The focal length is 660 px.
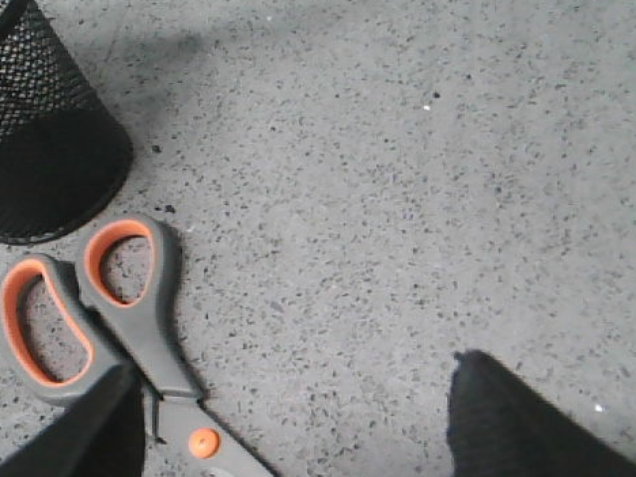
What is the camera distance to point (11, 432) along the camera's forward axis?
25.0 cm

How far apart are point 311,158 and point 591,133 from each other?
0.378 feet

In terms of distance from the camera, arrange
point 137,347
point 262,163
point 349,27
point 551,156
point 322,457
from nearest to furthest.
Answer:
1. point 322,457
2. point 137,347
3. point 551,156
4. point 262,163
5. point 349,27

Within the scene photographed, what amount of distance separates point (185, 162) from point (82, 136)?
4.7 centimetres

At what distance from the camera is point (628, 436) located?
20.7cm

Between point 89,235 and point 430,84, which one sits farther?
point 430,84

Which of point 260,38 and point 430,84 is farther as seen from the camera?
point 260,38

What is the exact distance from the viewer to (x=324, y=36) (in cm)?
33.9

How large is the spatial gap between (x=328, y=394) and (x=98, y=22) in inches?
10.69

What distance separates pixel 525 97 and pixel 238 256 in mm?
140

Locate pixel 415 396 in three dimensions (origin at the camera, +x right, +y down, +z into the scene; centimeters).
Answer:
(3.3, 5.3, 22.7)

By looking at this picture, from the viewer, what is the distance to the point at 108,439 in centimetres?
9.1

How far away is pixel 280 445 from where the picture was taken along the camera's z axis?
0.743ft

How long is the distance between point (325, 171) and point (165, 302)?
0.289ft

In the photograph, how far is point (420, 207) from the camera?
0.27 m

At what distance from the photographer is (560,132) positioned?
27.4 centimetres

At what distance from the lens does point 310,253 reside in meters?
0.27

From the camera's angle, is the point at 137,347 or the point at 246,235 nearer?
the point at 137,347

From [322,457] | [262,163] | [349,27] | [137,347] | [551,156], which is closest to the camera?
[322,457]

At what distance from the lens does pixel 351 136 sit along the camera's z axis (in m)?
0.30

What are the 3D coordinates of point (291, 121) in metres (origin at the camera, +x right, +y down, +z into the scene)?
(-0.012, -0.055, 0.310)

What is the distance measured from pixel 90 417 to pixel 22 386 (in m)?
0.19

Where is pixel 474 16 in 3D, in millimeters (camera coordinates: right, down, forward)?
(76, -107, 323)
